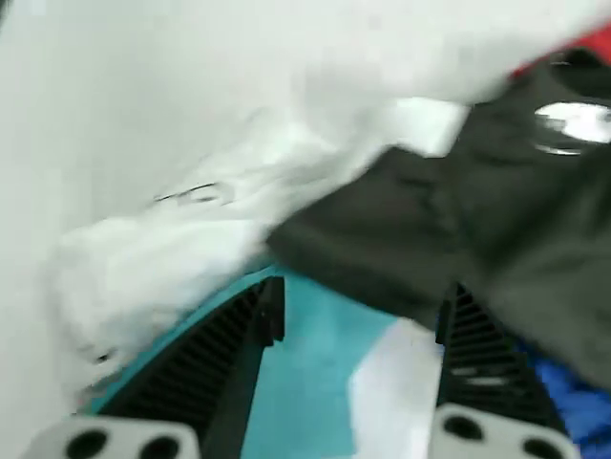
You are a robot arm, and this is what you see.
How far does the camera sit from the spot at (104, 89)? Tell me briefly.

Maybe 0.32 metres.

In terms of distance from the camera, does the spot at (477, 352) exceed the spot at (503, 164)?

no

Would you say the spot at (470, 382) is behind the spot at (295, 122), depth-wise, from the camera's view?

no

